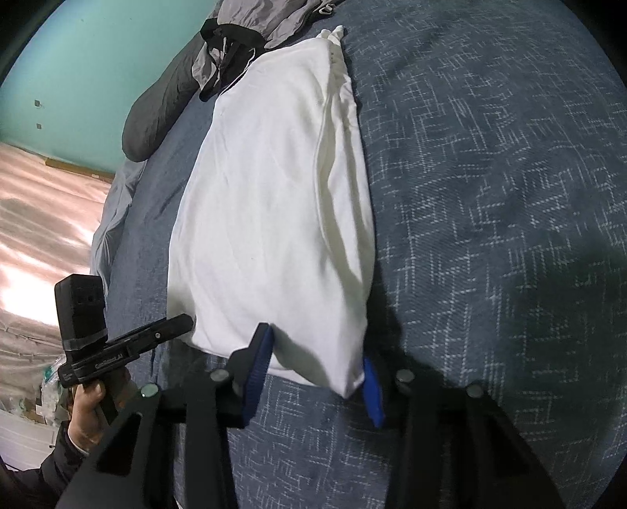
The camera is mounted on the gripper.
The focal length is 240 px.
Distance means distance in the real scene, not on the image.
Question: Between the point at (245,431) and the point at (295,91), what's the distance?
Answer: 27.0 cm.

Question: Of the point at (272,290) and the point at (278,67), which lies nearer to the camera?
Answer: The point at (272,290).

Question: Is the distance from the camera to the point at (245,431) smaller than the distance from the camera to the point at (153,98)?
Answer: Yes.

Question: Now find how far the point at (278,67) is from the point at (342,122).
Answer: 13.9 cm.

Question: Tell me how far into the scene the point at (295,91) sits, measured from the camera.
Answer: 16.0 cm.

